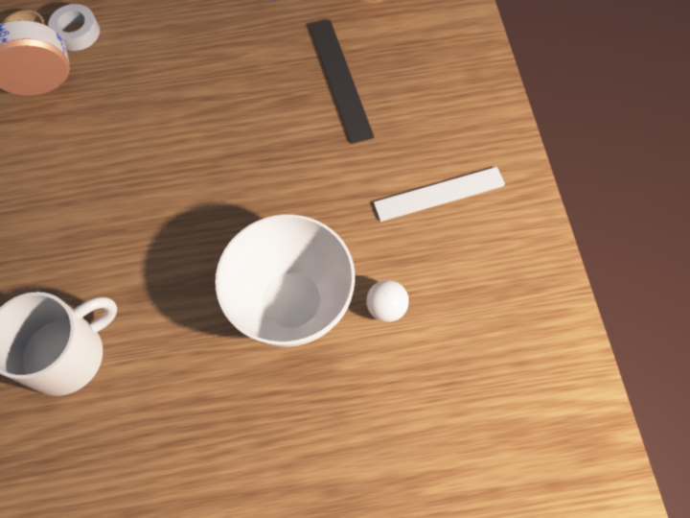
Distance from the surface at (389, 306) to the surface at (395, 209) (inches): 4.8
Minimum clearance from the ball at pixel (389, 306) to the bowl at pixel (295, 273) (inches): 0.9
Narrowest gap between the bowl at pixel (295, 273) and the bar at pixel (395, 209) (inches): 3.0
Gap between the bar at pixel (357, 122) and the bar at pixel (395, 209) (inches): 3.0
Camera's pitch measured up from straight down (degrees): 23
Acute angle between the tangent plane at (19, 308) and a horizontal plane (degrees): 90
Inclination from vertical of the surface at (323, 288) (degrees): 44
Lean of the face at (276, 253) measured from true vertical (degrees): 36
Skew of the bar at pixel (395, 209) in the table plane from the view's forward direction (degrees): 75
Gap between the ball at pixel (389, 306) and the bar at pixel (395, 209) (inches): 3.0
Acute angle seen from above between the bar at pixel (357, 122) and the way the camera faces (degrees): 15
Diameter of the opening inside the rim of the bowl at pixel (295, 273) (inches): 4.7
